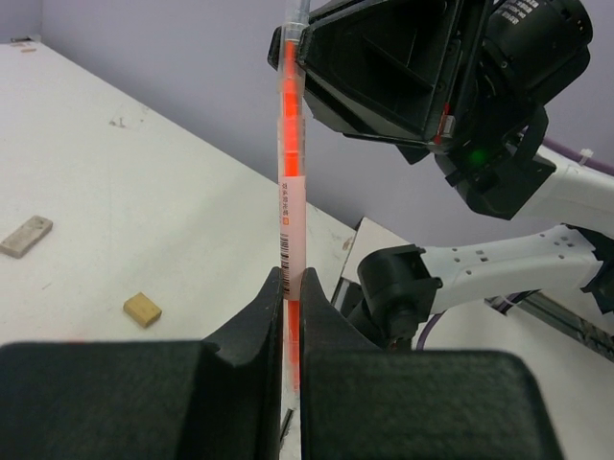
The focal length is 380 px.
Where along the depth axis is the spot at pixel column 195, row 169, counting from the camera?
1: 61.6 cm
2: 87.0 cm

1: 61.6 cm

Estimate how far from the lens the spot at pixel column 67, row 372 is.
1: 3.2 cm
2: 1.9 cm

1: 3.2 cm

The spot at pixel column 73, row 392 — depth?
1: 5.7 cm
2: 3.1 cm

2: 3.1 cm

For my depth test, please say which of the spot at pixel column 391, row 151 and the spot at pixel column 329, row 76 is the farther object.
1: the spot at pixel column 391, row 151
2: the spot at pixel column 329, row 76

1: the spot at pixel column 391, row 151

